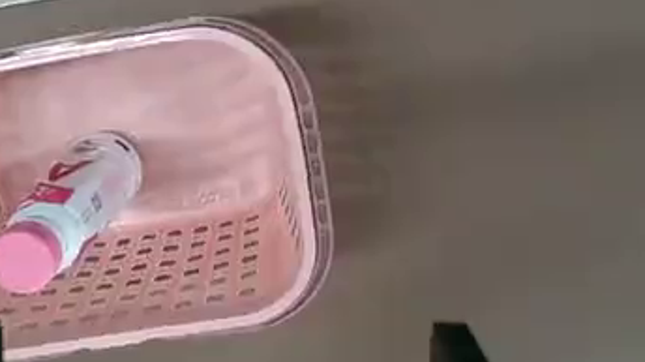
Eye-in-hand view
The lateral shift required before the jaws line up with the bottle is 0.113 m to the left.
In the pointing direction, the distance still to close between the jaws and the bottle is 0.340 m.
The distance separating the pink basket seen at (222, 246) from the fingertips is 0.411 m.
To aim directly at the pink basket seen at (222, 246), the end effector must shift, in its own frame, down.
